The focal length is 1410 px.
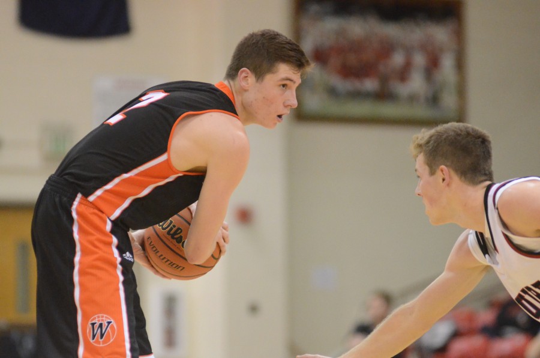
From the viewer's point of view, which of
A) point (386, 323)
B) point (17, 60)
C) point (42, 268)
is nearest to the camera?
point (42, 268)

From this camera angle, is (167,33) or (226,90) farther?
(167,33)

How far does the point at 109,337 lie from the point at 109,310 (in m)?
0.11

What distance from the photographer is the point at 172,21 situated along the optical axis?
19812mm

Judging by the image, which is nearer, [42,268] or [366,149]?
[42,268]

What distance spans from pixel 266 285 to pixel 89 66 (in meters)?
3.79

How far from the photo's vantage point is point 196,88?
5.59 metres

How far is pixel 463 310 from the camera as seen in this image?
19.1 meters

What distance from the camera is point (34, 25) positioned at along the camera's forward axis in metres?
18.6

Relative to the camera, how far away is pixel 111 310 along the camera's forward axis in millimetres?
5051

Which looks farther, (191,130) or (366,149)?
(366,149)

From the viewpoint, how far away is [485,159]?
5.73m

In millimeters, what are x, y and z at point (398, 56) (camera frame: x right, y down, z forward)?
(1911, -1822, 21078)

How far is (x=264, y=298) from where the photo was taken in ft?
61.9

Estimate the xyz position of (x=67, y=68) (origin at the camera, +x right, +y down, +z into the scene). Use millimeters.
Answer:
(-2717, -1477, 18953)

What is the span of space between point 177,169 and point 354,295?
49.8 ft

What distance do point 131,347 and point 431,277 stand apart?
16092mm

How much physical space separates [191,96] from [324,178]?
1496 centimetres

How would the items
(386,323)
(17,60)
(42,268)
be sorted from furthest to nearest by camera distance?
(17,60), (386,323), (42,268)

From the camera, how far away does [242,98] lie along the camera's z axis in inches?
231

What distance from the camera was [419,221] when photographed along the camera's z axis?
21.1 metres

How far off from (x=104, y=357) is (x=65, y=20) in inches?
557

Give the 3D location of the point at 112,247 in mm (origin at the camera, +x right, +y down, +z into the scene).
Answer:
(-581, 251, 5215)
